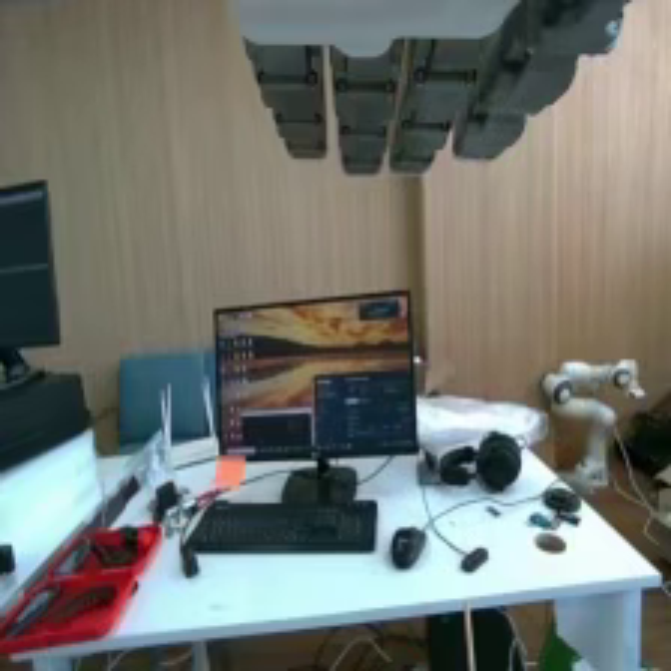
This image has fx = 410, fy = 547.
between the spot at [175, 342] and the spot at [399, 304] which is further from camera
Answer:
The spot at [175, 342]
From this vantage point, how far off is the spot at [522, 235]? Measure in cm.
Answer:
254 centimeters
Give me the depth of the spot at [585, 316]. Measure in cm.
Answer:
260 centimeters
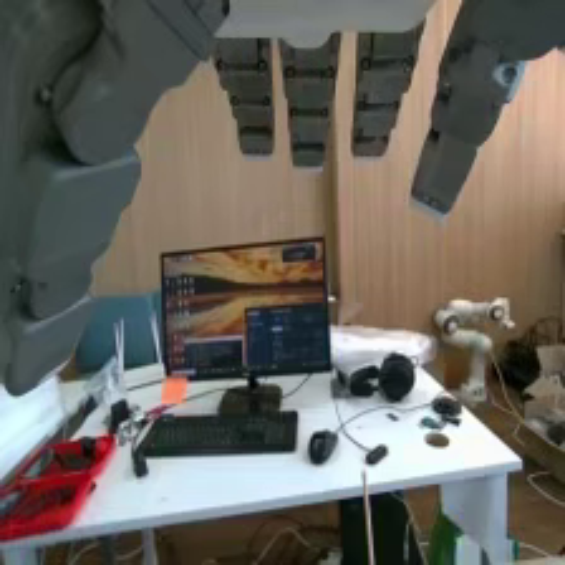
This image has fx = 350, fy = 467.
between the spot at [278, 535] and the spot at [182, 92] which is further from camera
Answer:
The spot at [182, 92]
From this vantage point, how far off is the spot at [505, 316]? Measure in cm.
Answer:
248 centimeters
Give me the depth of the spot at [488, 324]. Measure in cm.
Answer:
278 centimeters
